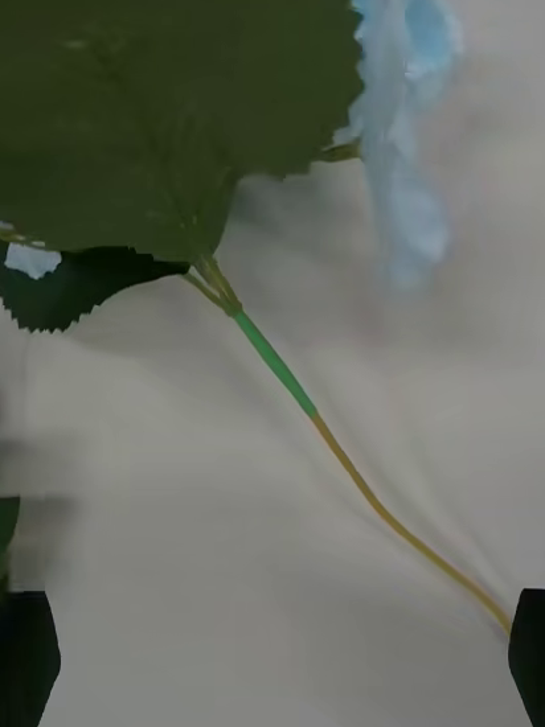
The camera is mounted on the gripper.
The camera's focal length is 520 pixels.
Operator: Who is nearer to the camera, the point at (446, 344) or the point at (64, 678)?
Robot: point at (446, 344)
Operator: camera to the point at (99, 267) longer than camera to the point at (226, 463)?
Robot: nope
Operator: Estimate depth: the point at (491, 491). Measure in inches. Digits only.
Robot: 7.4
Operator: How much distance separates the camera from the point at (511, 509), in inches? Digits only.
Robot: 7.4
Operator: Is the point at (304, 480) less than 11 inches out from the lens?
Robot: yep
Operator: Distance from the point at (226, 463) to the point at (511, 509), in inches? Digits only.
Robot: 4.2
Operator: Say how far the point at (99, 267) is from the point at (304, 480). Measure in inches. Digits only.
Robot: 4.3
